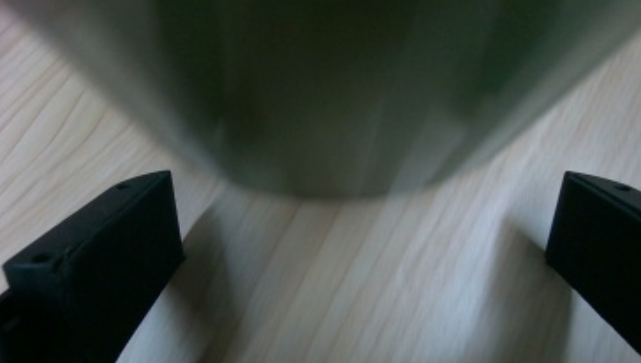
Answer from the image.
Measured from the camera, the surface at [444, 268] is 9.3 centimeters away.
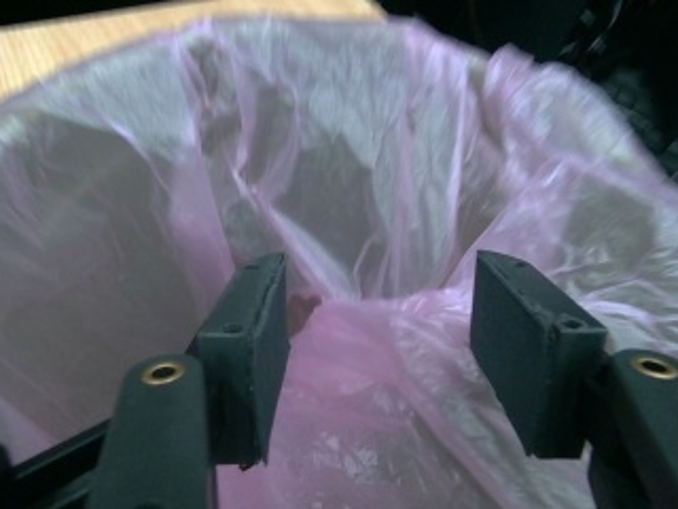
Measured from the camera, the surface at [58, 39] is 43.4 centimeters away.
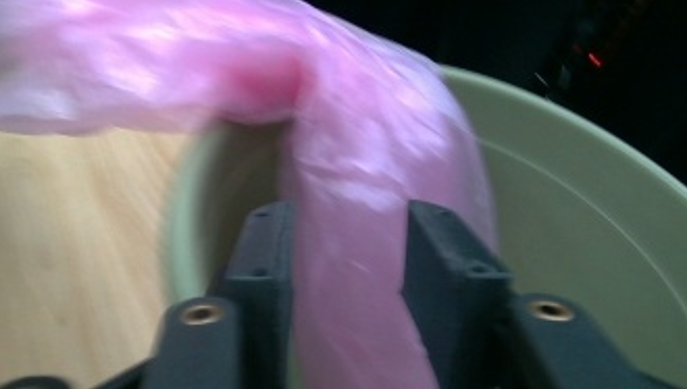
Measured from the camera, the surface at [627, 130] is 165.2 centimeters away.
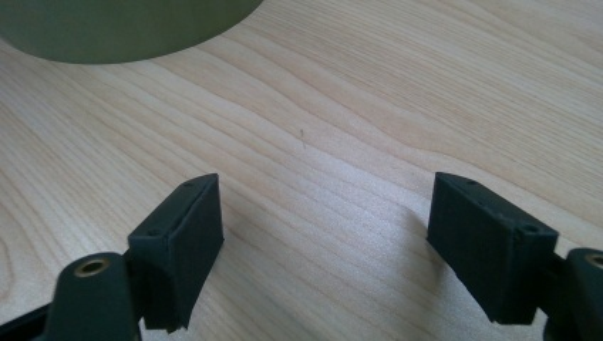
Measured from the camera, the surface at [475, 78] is 14.2 centimeters away.
